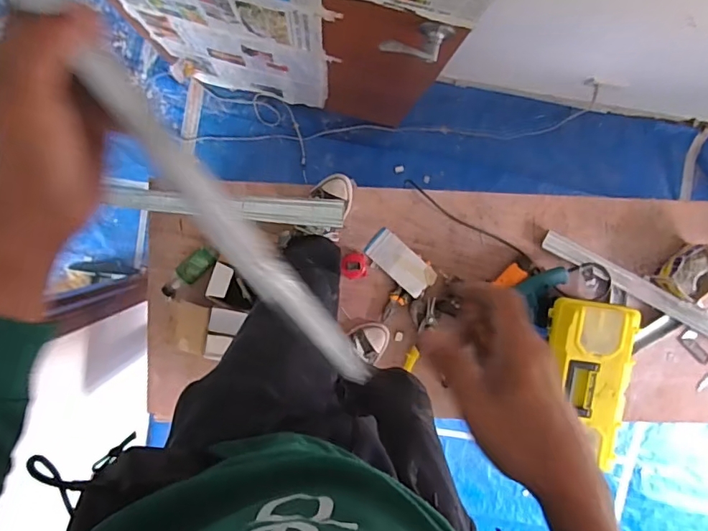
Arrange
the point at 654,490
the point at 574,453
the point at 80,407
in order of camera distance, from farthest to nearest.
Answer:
the point at 654,490, the point at 80,407, the point at 574,453

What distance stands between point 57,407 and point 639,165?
2.127 meters

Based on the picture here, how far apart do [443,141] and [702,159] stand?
1022mm

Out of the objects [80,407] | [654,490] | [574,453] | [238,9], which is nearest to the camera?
[574,453]

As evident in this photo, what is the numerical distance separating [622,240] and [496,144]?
73.3 centimetres

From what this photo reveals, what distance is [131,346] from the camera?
5.068 feet

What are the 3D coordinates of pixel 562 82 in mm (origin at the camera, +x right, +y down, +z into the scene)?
(917, -807, 2272)

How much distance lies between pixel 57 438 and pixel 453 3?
135.0 cm

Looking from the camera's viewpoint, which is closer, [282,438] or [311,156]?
[282,438]

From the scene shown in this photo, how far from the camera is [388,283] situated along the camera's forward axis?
51.79 inches

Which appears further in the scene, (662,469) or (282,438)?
(662,469)

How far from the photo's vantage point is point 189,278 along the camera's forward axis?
1247 millimetres

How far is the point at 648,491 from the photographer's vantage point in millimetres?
2142

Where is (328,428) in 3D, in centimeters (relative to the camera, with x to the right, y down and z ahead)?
(-2.7, 17.5, 55.7)

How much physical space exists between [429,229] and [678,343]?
0.726 m

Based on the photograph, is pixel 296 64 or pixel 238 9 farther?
pixel 296 64

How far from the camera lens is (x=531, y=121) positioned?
1.903 metres

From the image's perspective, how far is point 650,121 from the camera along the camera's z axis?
202.4 cm

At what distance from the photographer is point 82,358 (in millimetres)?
1383

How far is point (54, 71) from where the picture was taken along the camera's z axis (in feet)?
0.896

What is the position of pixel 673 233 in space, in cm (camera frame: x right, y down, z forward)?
(83.4, -8.3, 135.0)

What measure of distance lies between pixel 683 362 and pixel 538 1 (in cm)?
158.9

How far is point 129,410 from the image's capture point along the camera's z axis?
1.532m
